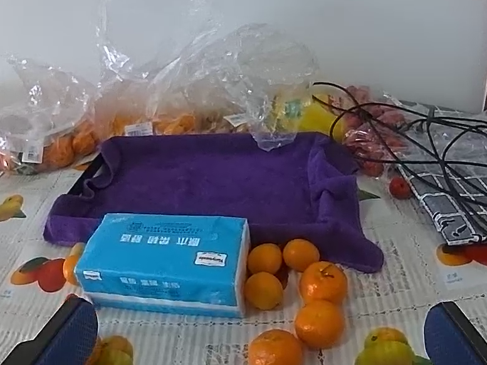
How much is the width of the blue tissue pack (cm)?

9.2 cm

Of the large orange located at (272, 352) and the blue tissue pack, which one is farther from the camera?

the blue tissue pack

What is the depth value of the purple towel (cm)?

49.6 cm

